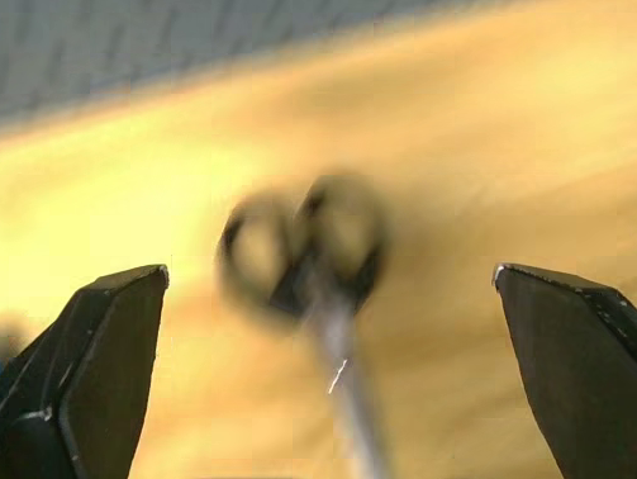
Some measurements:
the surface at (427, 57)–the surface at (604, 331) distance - 18.9 centimetres
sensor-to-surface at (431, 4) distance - 24.1 centimetres
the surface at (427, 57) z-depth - 23.5 centimetres
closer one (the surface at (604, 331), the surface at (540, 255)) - the surface at (604, 331)
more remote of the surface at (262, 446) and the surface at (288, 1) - the surface at (288, 1)
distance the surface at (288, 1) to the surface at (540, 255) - 15.0 centimetres
